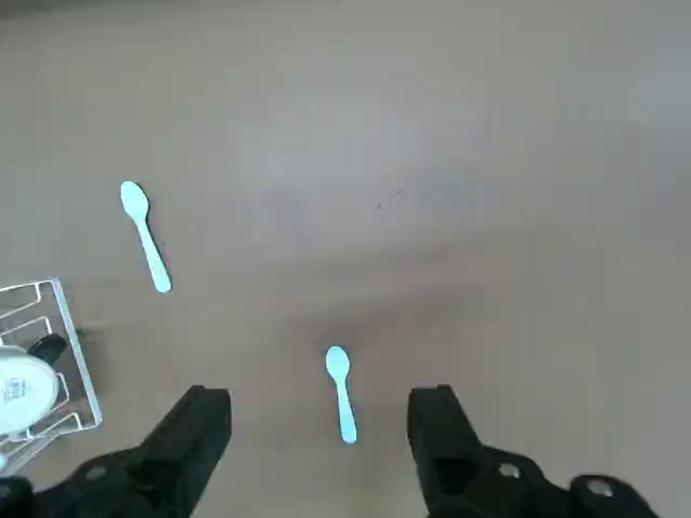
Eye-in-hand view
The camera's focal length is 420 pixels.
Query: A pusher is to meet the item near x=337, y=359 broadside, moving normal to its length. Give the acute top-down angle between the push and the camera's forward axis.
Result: about 84°
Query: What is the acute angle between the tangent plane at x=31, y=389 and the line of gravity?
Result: about 51°
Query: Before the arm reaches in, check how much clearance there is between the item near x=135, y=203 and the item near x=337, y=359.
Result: about 24.1 cm
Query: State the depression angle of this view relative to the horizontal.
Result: about 81°
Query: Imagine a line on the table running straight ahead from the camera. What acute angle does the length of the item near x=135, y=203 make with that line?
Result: about 18°
